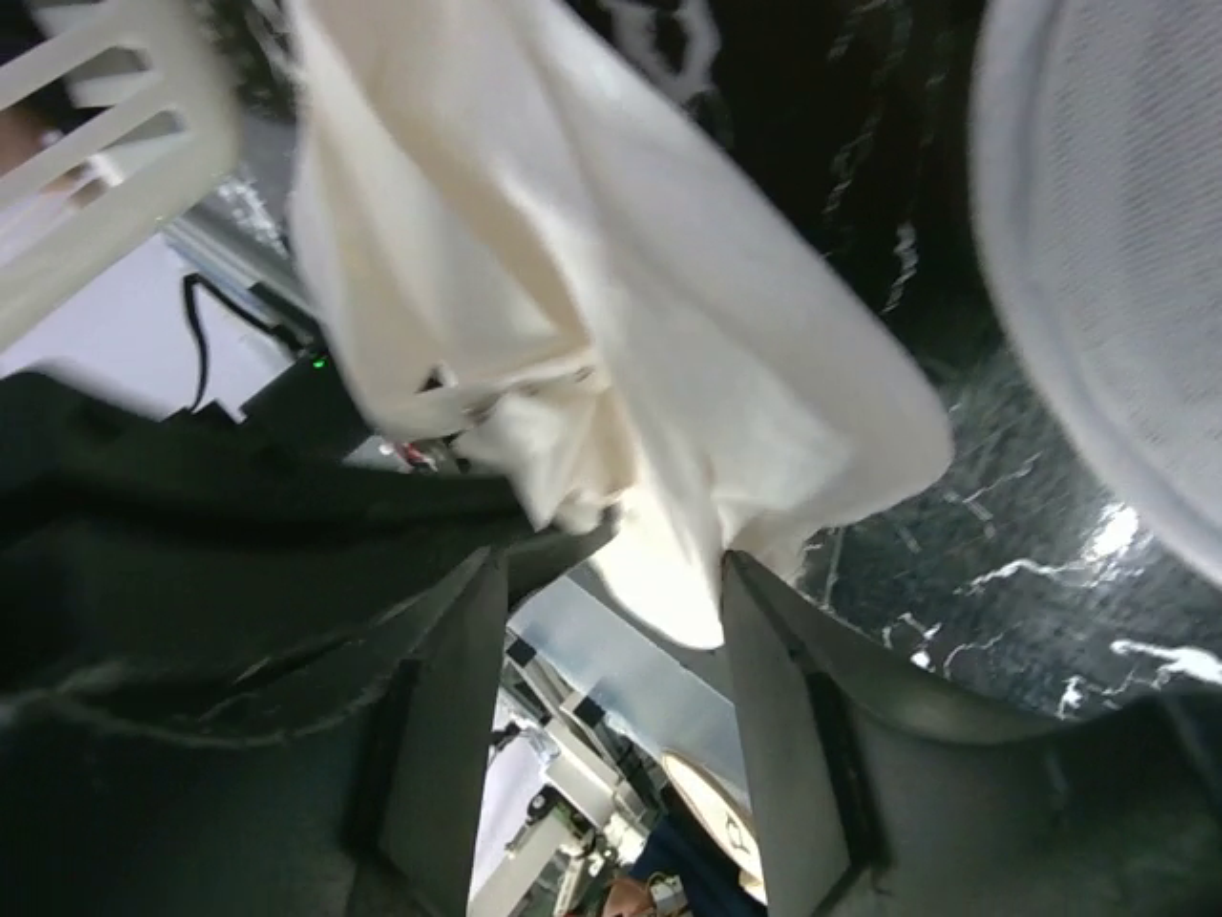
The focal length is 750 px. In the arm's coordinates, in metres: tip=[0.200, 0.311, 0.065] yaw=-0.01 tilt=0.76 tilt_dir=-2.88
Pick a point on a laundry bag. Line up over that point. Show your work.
Laundry bag: pixel (1108, 270)
Where the gripper would land: (788, 381)
Offset right in the picture ≈ 0.039 m
Offset up in the picture ≈ 0.068 m
Picture right, in the arm's axes = (cos(yaw), sin(yaw)) = (cos(-0.01), sin(-0.01)) = (1.000, -0.010)
Picture up, in the arm's axes = (-sin(yaw), cos(yaw)) = (0.010, 1.000)
Move = offset right × picture right + offset up × picture up = 0.039 × (1.000, -0.010) + 0.068 × (0.010, 1.000) = (0.040, 0.068) m
Target = tip + move = (0.200, 0.311) + (0.040, 0.068) = (0.240, 0.379) m
Distance to move = √(0.040² + 0.068²) = 0.079 m
Lined up already (within 0.02 m)? 0.079 ≥ 0.02, so no
